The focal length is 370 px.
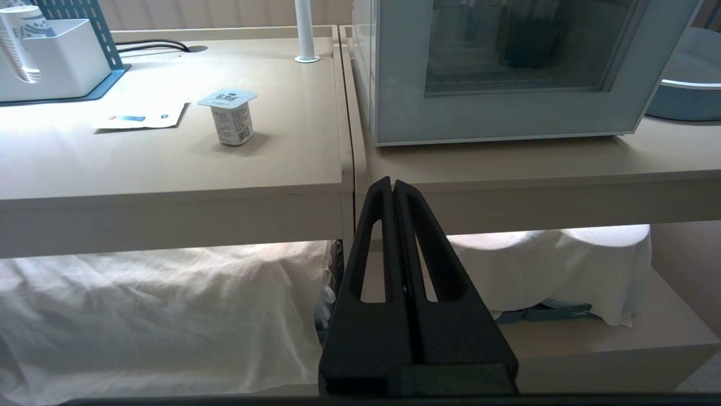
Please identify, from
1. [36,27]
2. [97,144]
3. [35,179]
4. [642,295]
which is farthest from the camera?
[642,295]

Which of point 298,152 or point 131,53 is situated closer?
point 298,152

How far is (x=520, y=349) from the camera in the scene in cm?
82.1

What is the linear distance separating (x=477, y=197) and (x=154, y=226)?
422mm

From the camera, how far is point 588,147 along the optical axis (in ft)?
1.746

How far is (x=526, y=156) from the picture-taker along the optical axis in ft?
1.673

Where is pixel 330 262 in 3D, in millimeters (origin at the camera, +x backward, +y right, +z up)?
(-784, -64, -126)

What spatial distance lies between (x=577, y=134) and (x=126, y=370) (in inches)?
37.90

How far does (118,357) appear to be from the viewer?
30.60 inches

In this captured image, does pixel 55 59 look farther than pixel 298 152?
Yes

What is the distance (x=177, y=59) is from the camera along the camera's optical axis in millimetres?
849

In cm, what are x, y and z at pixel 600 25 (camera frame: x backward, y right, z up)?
(-44.1, 28.7, 21.2)

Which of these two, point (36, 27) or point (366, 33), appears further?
point (36, 27)

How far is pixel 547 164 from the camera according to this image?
49.8 centimetres

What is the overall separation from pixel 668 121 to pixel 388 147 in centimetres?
47.1

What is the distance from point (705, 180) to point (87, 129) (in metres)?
0.903

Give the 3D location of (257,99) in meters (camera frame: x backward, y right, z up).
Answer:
(-0.663, -0.184, 0.186)

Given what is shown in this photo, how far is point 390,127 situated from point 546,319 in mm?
671

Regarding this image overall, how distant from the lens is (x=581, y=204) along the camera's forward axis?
0.510 m

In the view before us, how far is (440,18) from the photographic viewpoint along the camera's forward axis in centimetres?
41.5

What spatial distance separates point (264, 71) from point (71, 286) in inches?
23.23

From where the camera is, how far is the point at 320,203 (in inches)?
18.81

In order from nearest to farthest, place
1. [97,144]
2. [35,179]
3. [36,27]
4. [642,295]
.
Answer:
1. [35,179]
2. [97,144]
3. [36,27]
4. [642,295]
